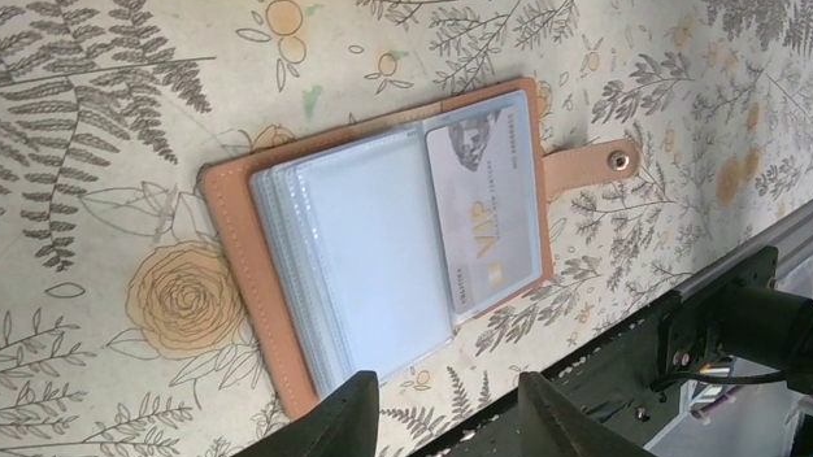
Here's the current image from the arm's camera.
The hand is nearer to either the card holder at pixel (259,249) or the thin card at pixel (485,182), and that one is the card holder.
